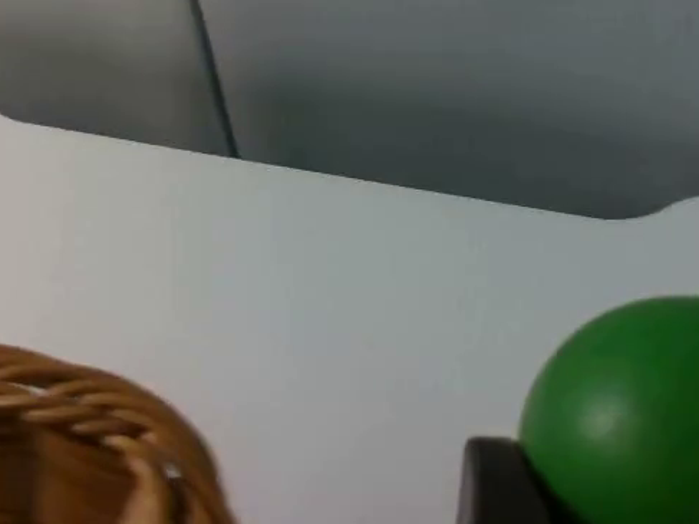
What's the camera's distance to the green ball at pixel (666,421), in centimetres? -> roughly 10.7 centimetres
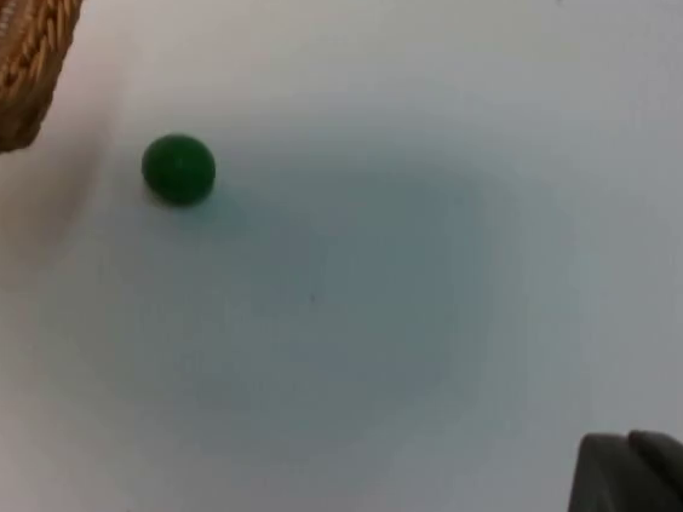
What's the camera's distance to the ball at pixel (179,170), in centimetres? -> roughly 44.9 centimetres
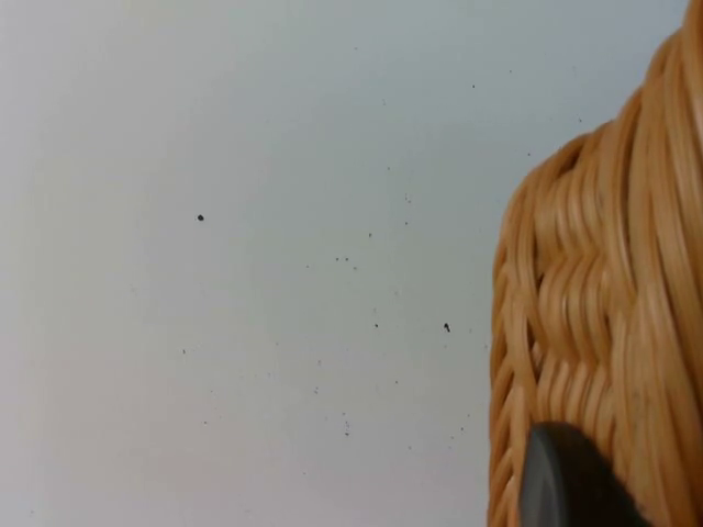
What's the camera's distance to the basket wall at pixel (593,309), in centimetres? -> roughly 10.9 centimetres
